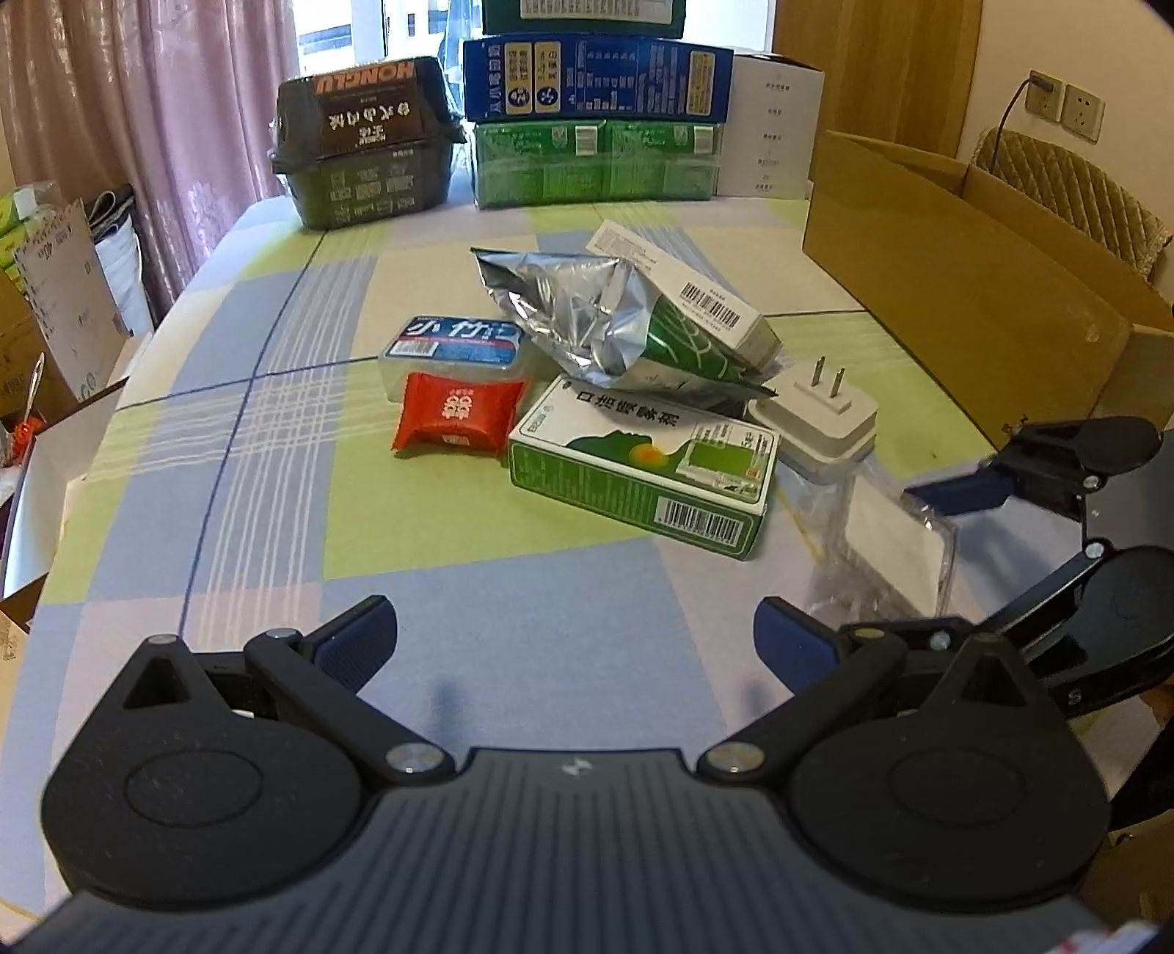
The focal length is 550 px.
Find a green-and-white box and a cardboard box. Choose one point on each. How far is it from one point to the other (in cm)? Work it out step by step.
Green-and-white box: pixel (646, 461), depth ~ 22.7 cm
Cardboard box: pixel (1025, 319), depth ~ 23.9 cm
Gap in the image plane ~ 25.6 cm
Depth gap = 23.9 - 22.7 = 1.2 cm
Total distance = sqrt(gap in the image plane**2 + depth gap**2) = sqrt(25.6**2 + 1.2**2) = 25.6 cm
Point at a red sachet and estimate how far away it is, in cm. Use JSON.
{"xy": [450, 412], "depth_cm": 26.7}
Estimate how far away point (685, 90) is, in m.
0.466
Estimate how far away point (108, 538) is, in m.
0.224
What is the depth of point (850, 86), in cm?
65.4
